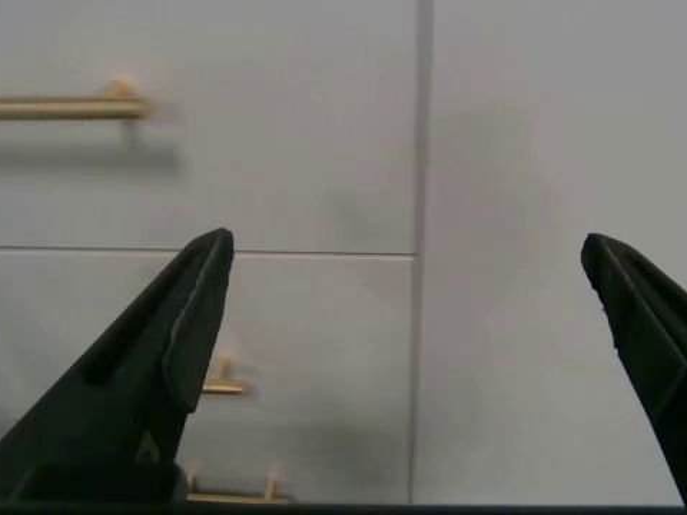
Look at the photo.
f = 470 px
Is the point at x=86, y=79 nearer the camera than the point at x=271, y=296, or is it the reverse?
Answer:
the point at x=86, y=79
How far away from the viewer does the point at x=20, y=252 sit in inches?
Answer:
12.3 inches
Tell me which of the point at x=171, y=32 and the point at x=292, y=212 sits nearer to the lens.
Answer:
the point at x=171, y=32
